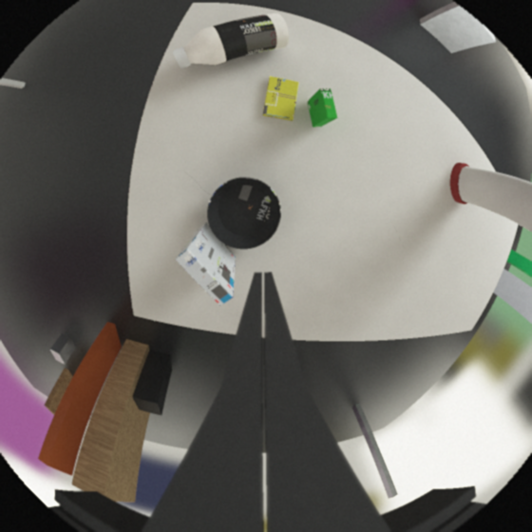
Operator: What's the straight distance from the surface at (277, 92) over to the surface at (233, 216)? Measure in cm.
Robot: 17.5 centimeters.
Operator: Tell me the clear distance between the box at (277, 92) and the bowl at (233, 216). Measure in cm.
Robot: 8.8 centimeters.
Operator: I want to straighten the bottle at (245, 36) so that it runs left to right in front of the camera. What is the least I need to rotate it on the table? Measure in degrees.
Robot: 21 degrees.
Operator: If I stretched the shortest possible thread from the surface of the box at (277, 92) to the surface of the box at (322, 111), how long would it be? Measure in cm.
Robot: 1.5 centimeters.
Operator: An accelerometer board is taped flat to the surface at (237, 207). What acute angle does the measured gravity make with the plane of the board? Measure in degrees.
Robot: 90 degrees.
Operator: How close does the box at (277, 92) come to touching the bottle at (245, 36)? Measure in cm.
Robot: 3.9 centimeters.
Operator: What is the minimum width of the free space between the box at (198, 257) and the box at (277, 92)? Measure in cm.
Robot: 15.9 centimeters.
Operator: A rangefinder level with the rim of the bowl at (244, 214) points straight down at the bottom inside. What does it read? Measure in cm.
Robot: 2.5 centimeters.
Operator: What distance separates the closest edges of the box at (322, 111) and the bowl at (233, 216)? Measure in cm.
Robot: 10.2 centimeters.
